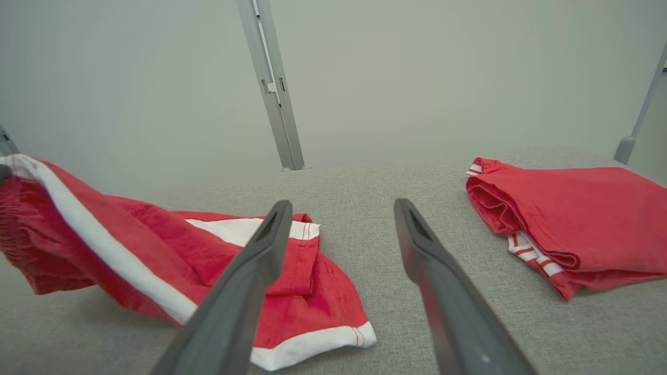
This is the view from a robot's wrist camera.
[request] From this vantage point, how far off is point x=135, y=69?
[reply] 0.710 m.
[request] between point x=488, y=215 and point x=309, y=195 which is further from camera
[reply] Point x=309, y=195.
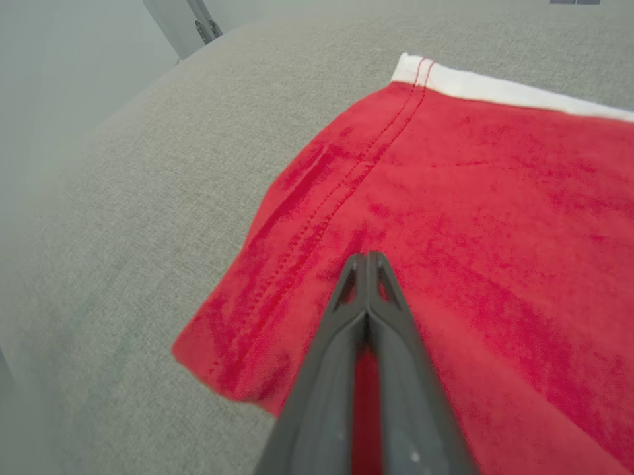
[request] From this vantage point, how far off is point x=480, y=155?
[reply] 0.175 m.
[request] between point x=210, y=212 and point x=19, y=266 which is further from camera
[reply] Point x=19, y=266.
